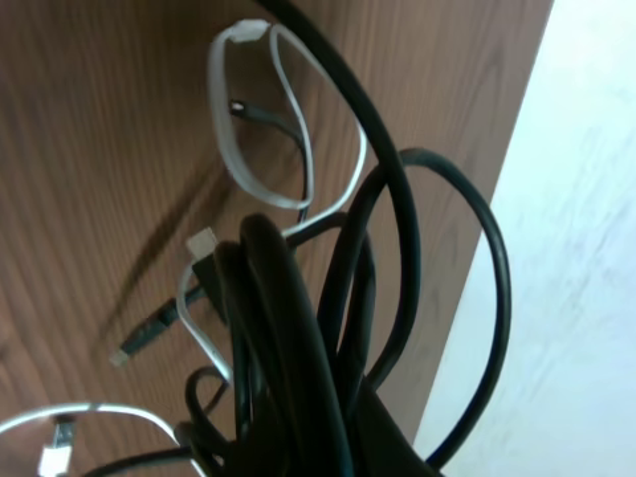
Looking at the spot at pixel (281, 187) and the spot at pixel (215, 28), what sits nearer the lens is the spot at pixel (215, 28).
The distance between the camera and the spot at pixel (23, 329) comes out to 196 millimetres.
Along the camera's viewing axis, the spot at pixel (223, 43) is 200 millimetres out.
